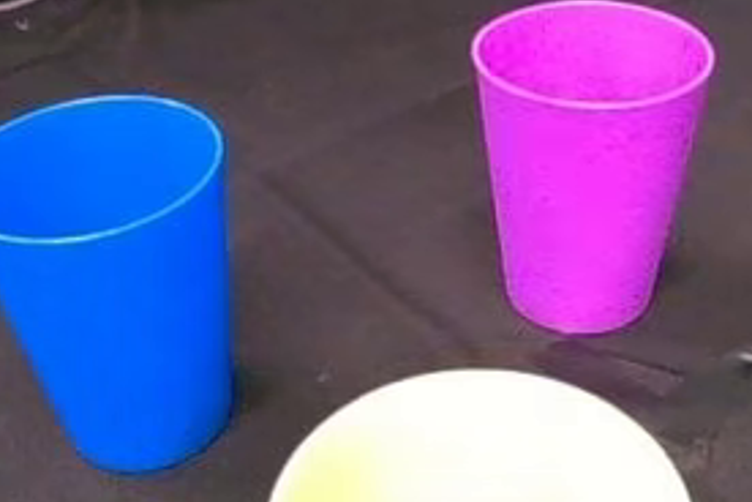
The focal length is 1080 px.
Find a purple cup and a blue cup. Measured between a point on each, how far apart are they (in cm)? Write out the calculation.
Purple cup: pixel (625, 124), depth ~ 26.3 cm
Blue cup: pixel (91, 205), depth ~ 28.4 cm
Difference across the image ~ 13.9 cm
Depth difference = 28.4 - 26.3 = 2.1 cm
Distance = sqrt(difference across the image**2 + depth difference**2) = sqrt(13.9**2 + 2.1**2) = 14.1 cm
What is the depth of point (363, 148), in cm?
40.7
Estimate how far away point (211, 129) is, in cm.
25.8
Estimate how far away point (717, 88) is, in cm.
43.4
